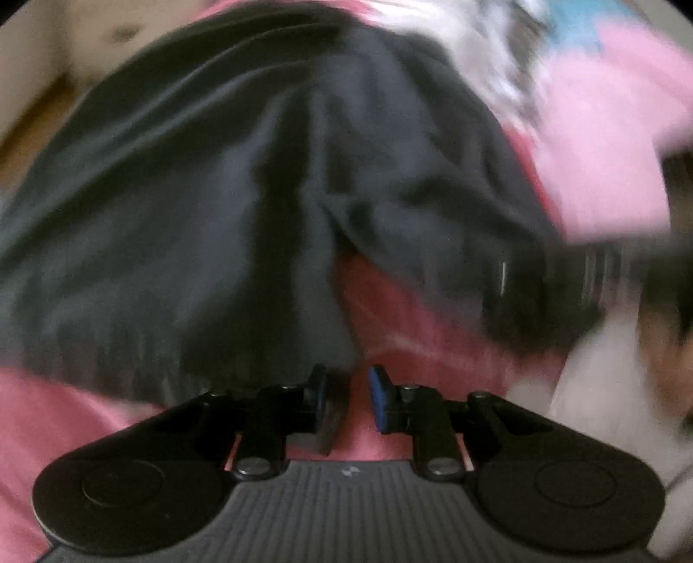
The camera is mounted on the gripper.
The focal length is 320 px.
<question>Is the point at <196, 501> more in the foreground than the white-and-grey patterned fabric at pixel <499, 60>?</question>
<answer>Yes.</answer>
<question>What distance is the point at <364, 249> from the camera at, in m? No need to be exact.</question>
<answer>0.21 m.</answer>
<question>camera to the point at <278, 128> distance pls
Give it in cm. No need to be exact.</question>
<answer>23 cm.</answer>
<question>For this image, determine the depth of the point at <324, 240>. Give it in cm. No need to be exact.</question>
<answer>21 cm.</answer>
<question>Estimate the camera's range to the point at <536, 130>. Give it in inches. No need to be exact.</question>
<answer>16 in.</answer>
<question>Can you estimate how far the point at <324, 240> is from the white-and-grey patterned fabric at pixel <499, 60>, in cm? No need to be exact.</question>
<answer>43 cm.</answer>
